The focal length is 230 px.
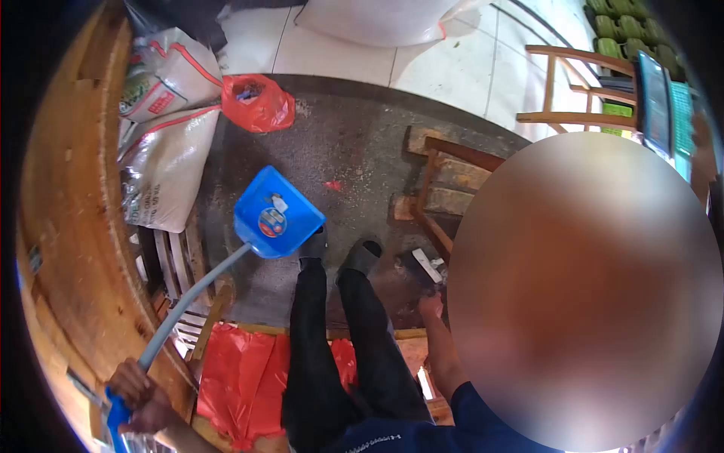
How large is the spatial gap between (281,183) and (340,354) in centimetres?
59.9

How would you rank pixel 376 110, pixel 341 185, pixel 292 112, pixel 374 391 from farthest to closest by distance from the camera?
pixel 341 185
pixel 376 110
pixel 292 112
pixel 374 391

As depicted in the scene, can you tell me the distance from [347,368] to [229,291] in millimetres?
648

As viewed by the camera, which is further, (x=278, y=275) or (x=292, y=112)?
(x=278, y=275)

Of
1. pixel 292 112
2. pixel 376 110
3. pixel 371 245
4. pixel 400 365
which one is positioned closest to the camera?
pixel 400 365

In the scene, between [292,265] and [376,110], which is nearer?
[376,110]

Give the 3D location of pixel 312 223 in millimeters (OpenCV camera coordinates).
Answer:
(-179, -36, 706)

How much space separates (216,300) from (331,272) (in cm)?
54.1

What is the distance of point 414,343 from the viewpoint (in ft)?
3.348

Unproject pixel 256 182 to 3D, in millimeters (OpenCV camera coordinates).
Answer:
(-356, -166, 651)

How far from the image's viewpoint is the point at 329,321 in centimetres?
114.4

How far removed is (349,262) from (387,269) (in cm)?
17.4

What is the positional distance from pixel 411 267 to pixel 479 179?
498 mm

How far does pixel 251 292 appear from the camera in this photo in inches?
39.72

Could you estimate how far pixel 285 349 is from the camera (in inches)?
25.45

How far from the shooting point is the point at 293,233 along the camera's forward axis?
712 mm

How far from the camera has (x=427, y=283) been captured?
43.26 inches

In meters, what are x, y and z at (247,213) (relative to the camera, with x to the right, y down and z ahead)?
(-0.383, -0.068, 0.650)

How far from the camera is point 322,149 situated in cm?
78.0

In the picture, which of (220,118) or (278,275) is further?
(278,275)

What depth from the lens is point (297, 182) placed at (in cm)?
82.7

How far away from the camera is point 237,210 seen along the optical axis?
62.4 cm

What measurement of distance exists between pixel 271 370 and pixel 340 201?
65.2 centimetres
